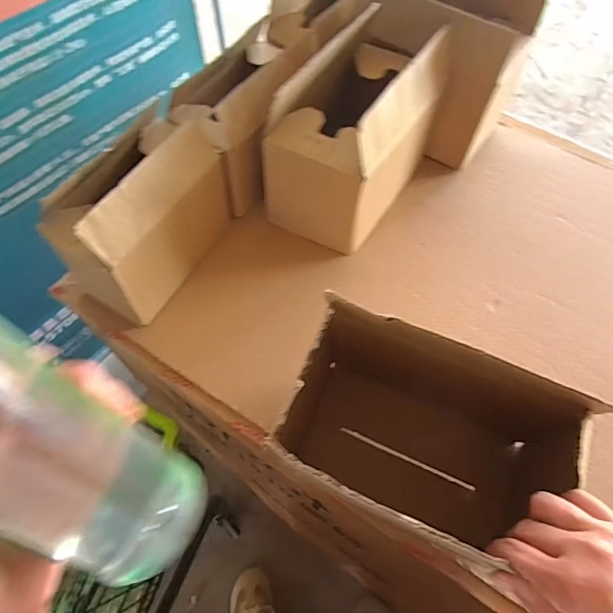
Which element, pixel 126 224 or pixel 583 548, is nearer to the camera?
pixel 583 548

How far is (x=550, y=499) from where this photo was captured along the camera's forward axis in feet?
0.91

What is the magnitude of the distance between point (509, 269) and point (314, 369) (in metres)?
0.32

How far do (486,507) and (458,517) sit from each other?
31 millimetres

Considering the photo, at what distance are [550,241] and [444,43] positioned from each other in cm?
31.9

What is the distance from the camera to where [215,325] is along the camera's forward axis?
0.60 m

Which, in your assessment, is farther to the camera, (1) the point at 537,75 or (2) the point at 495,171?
(1) the point at 537,75

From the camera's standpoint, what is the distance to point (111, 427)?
253 millimetres

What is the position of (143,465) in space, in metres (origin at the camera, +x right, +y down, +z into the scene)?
(-0.092, 0.090, 0.264)

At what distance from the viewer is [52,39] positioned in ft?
2.34

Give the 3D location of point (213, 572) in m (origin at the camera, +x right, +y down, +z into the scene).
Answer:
(-0.226, 0.653, 1.142)

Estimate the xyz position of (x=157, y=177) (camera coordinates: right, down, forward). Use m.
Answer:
(-0.158, -0.137, 0.488)

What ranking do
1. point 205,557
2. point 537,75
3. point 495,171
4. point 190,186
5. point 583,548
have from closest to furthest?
point 583,548
point 190,186
point 495,171
point 205,557
point 537,75

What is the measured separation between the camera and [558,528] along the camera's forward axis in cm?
26.3

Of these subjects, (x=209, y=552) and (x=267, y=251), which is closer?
(x=267, y=251)

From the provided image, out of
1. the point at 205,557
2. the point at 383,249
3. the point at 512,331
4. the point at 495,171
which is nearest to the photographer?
the point at 512,331

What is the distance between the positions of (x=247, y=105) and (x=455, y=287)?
35.8cm

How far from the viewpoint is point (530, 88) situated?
193.2cm

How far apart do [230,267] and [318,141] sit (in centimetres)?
21.5

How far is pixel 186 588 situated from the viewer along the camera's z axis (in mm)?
1122

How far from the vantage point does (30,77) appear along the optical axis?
2.373 feet

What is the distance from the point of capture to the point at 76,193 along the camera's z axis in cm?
50.3

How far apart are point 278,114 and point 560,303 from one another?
446mm
